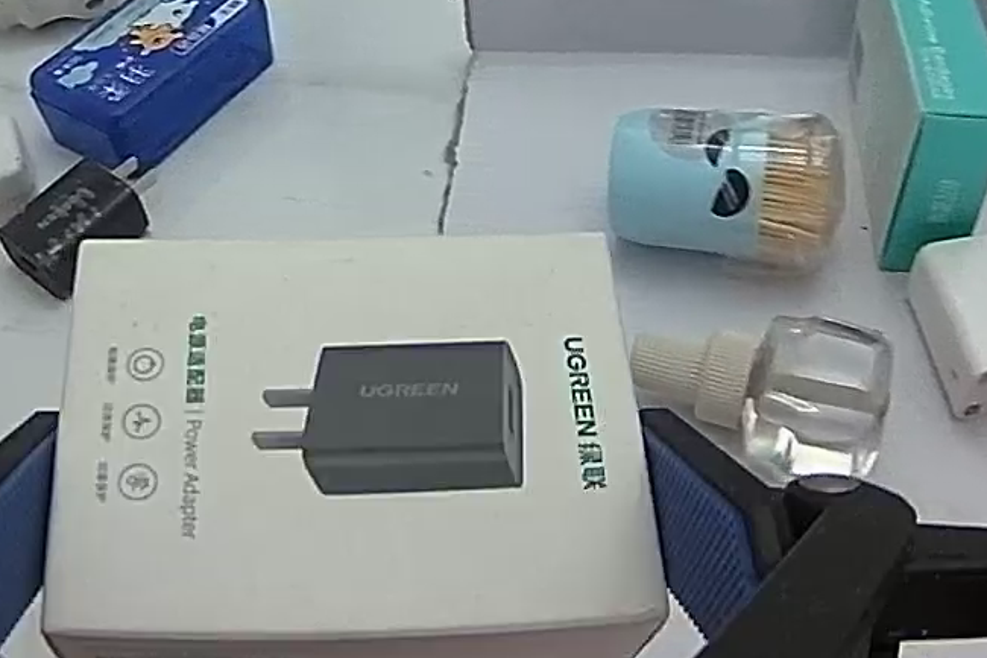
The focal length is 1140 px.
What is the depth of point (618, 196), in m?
0.35
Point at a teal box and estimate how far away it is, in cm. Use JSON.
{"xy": [933, 101], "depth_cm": 29.9}
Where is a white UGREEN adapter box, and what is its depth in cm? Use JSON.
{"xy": [334, 464], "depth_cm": 12.3}
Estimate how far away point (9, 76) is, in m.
0.51
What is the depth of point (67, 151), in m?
0.46
